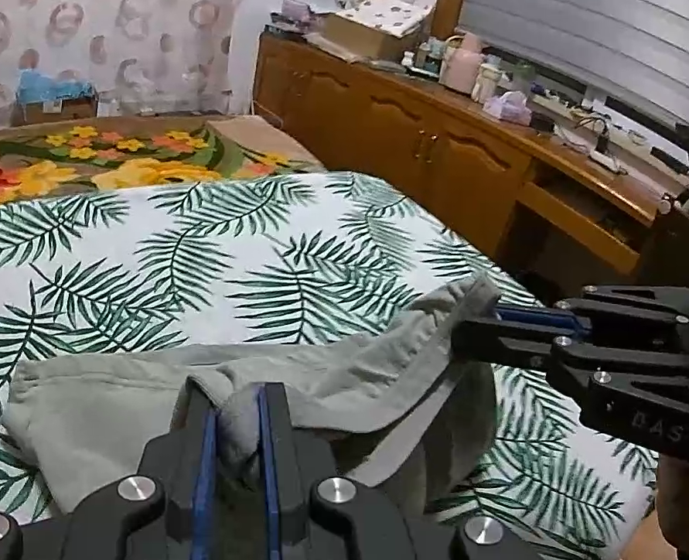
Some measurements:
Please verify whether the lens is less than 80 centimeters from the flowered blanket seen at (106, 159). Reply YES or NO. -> NO
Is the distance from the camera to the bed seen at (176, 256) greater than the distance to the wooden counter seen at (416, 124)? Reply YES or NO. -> NO
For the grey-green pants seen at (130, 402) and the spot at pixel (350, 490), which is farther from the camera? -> grey-green pants seen at (130, 402)
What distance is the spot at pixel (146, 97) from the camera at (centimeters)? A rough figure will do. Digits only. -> 192
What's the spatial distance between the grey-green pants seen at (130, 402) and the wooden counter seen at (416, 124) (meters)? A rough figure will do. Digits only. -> 1.59
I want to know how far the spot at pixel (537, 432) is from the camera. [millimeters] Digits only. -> 306
